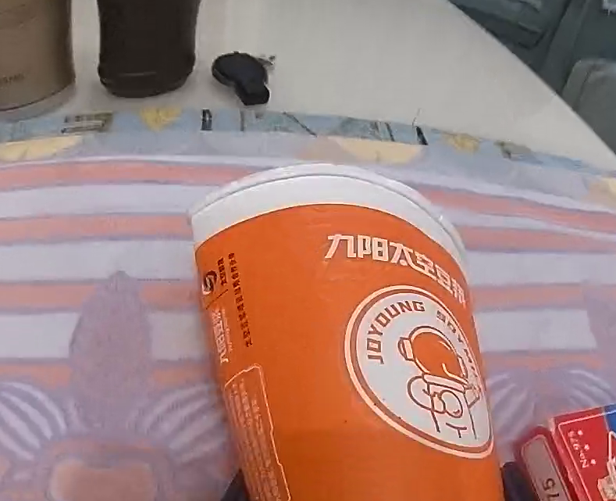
The distance between the lens and pixel column 393, row 116 is 0.31 metres.
The distance between the lens and pixel column 484, row 492 is 0.08 metres.
Of the two, pixel column 144, row 334 and pixel column 335, row 322, the farther is pixel column 144, row 334.
Measured from the camera, pixel column 543, row 240 is 0.22 metres away.
The actual distance between pixel column 376, row 258 and pixel column 335, row 322 is close to 0.02 metres.
The distance between the lens and pixel column 376, row 258 is 0.12 metres.
Relative to the camera, pixel column 27, row 461 sits at a depth of 0.11 metres.
